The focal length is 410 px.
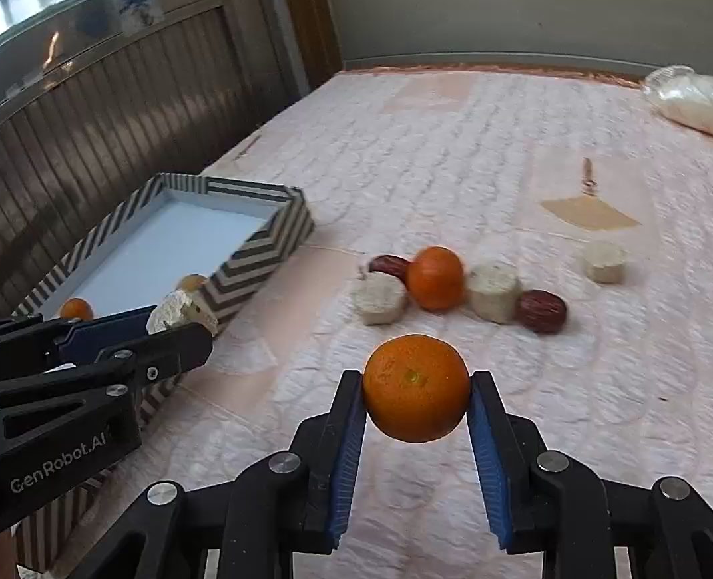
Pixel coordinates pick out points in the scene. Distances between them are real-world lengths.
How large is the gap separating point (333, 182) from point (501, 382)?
0.242 metres

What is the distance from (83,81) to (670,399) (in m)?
0.663

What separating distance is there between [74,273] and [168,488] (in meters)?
0.373

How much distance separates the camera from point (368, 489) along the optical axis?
0.540ft

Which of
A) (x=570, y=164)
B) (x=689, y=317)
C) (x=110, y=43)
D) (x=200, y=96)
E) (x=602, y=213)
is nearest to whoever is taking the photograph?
(x=689, y=317)

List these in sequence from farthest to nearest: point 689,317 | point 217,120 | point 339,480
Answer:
1. point 217,120
2. point 689,317
3. point 339,480

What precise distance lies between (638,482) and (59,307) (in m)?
0.471

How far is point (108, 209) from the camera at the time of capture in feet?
1.629

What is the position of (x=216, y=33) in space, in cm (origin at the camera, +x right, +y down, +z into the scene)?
(-24.9, -42.2, 56.3)

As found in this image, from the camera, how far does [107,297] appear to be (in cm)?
32.2

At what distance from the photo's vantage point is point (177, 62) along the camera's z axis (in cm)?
52.3

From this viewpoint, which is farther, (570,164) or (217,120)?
(217,120)

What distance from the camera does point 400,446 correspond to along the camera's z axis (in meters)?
0.176

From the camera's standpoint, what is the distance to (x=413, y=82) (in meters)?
0.525

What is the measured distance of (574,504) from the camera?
5.9cm

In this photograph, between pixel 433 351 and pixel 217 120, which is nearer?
pixel 433 351

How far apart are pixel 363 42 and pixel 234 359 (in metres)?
0.737

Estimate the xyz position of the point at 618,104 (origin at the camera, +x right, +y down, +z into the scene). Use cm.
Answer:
(29.8, -21.7, 36.9)

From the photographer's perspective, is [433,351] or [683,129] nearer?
[433,351]

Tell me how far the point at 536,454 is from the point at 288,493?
0.172 ft

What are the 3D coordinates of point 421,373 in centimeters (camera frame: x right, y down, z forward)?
(1.7, 2.3, 10.9)

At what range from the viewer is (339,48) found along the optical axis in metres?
0.758

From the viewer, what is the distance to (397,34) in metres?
0.683
